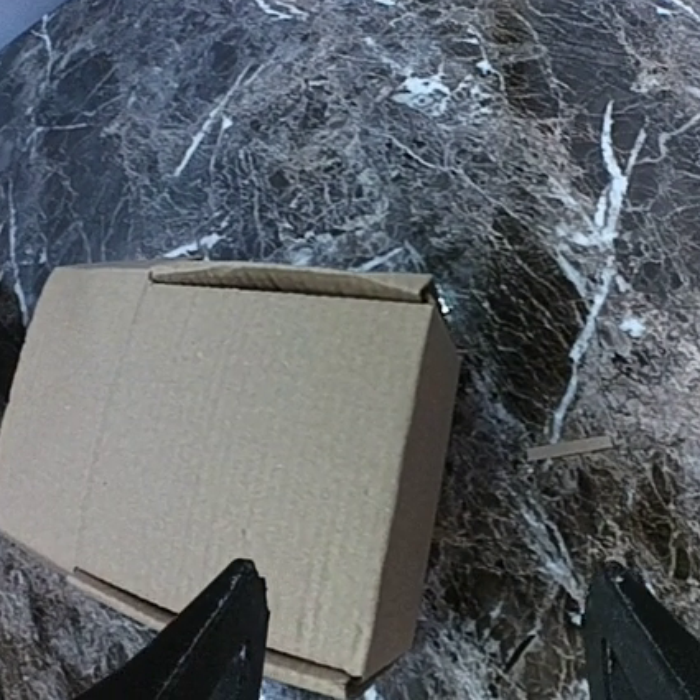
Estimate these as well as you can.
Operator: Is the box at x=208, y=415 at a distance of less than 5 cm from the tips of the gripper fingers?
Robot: No
